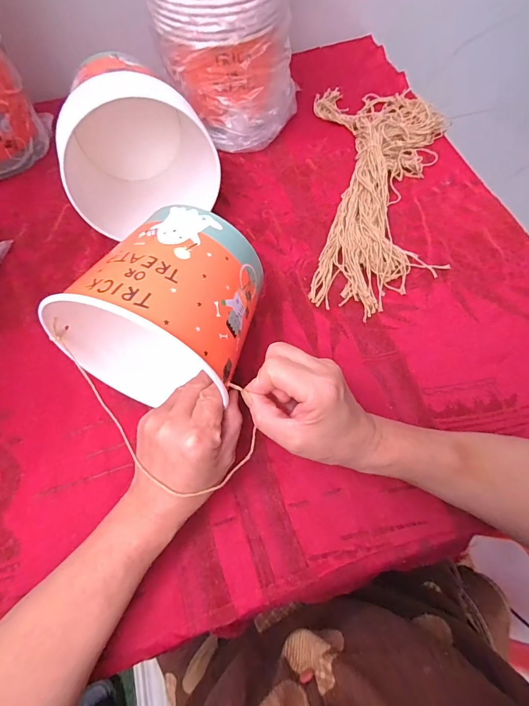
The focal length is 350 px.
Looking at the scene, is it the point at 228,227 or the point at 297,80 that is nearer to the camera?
the point at 228,227

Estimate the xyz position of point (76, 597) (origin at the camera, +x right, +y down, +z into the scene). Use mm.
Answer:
(-134, 175, 252)

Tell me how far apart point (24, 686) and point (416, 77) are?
2.01 meters

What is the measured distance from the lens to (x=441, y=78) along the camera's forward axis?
143.5 cm

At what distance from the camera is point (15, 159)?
1.693ft

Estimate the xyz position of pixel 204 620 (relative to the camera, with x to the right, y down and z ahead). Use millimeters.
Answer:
(-49, 217, 287)

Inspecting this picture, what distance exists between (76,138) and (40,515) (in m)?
0.43

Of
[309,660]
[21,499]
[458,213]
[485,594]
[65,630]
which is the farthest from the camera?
[485,594]

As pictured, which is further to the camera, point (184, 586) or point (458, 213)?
point (458, 213)

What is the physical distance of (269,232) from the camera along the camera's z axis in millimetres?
464

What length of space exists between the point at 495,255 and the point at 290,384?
35.4 cm

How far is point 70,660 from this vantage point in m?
0.24

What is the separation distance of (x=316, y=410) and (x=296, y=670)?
0.691 ft

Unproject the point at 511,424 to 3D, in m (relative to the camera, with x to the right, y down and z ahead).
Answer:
(0.245, 0.071, 0.350)

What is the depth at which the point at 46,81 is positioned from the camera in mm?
604

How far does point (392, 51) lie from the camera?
57.35 inches

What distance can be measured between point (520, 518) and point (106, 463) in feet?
1.17

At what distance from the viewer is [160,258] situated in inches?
10.42

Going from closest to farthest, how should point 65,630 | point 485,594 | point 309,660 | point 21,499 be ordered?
point 65,630, point 309,660, point 21,499, point 485,594

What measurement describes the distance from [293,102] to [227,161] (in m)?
0.16

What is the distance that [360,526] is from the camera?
0.31m

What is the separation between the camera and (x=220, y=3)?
38.5 centimetres

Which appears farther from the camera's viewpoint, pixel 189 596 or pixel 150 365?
pixel 150 365
